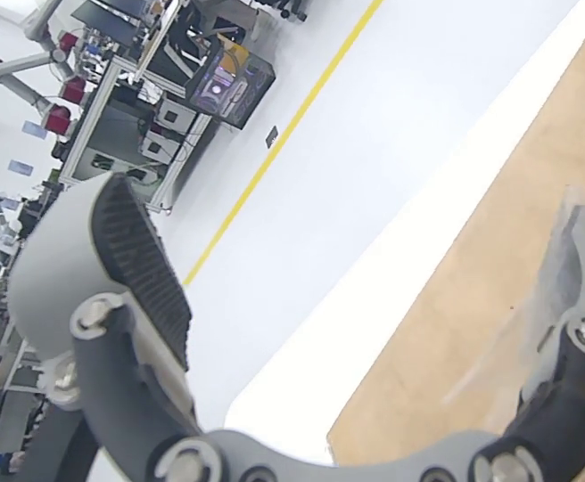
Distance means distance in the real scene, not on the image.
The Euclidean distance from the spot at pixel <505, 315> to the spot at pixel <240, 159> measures 2.61 m.
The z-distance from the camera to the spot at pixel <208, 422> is 2.05 m.
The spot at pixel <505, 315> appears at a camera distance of 0.22 m.
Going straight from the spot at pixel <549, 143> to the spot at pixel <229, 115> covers 2.78 m.
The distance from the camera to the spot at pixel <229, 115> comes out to 2.82 m.
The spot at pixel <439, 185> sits 0.49 m from the camera.
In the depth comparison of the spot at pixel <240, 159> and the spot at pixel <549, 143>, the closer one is the spot at pixel <549, 143>.
